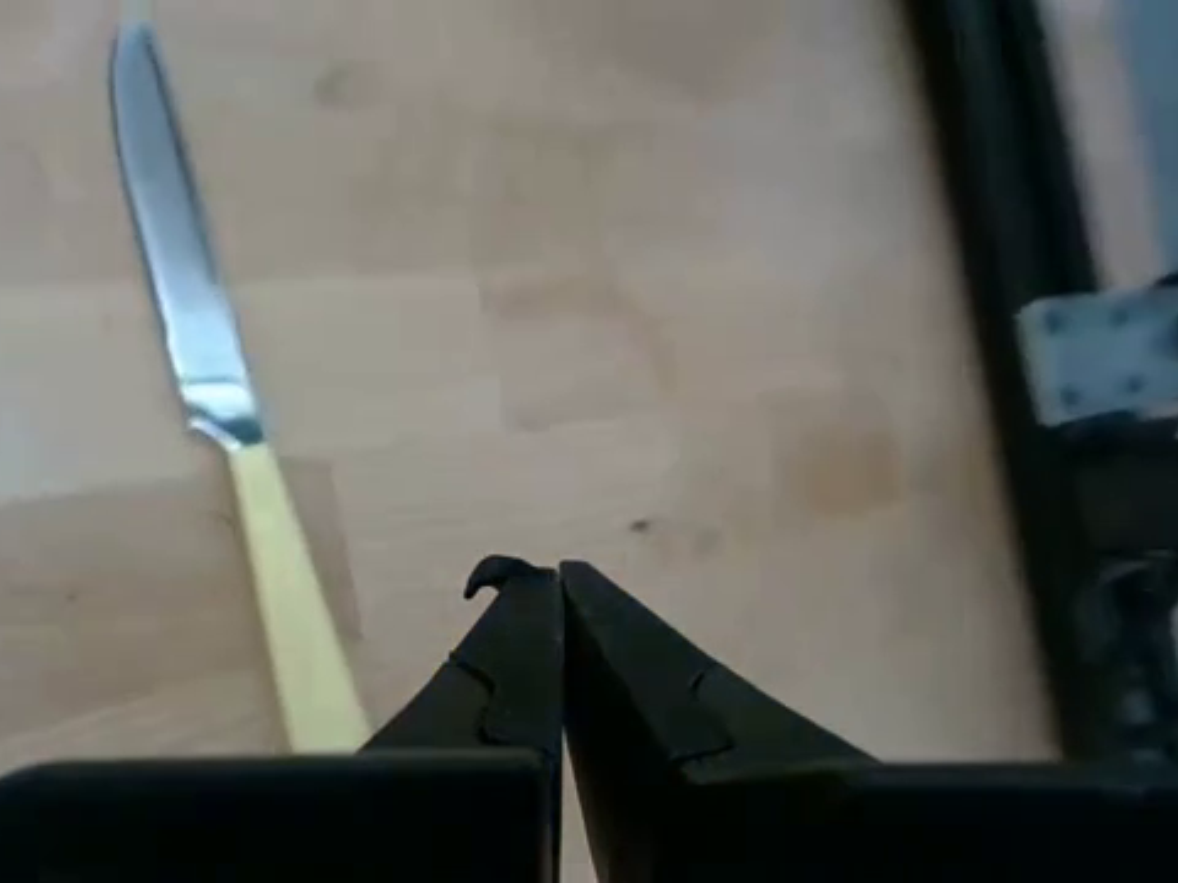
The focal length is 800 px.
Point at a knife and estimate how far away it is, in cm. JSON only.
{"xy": [320, 710], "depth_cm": 19.3}
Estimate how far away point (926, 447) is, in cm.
31.0
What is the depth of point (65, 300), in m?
0.18
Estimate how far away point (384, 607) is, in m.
0.20
